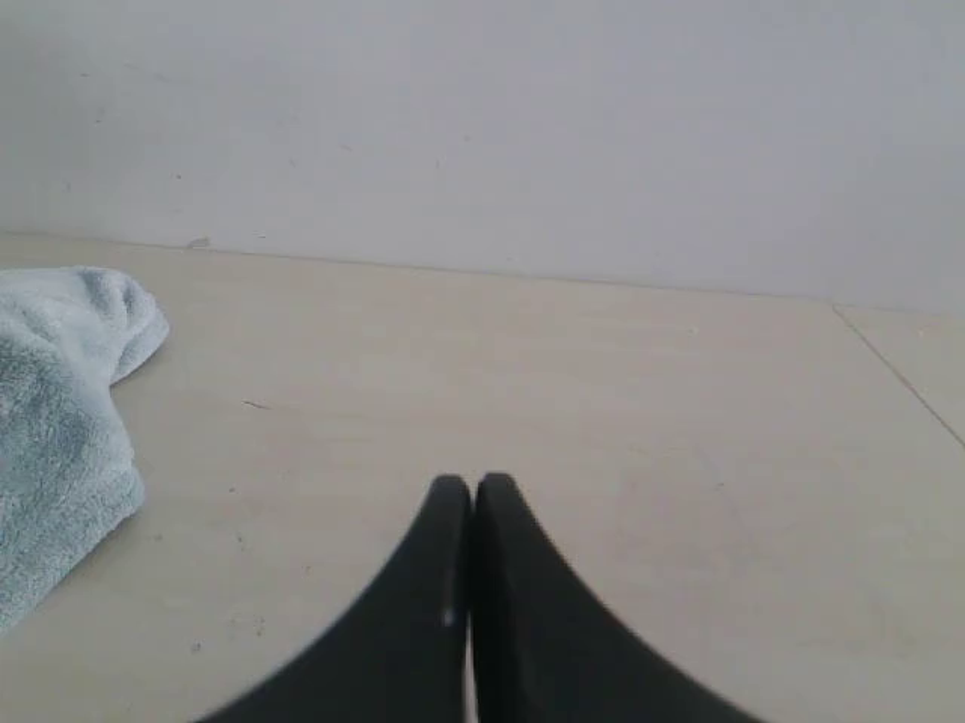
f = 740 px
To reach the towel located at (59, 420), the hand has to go left.
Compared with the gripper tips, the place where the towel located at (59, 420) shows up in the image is higher.
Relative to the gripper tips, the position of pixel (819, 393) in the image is higher.
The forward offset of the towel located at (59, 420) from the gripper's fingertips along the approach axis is 0.243 m.
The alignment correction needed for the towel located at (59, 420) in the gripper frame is 0.211 m to the left and 0.105 m down.
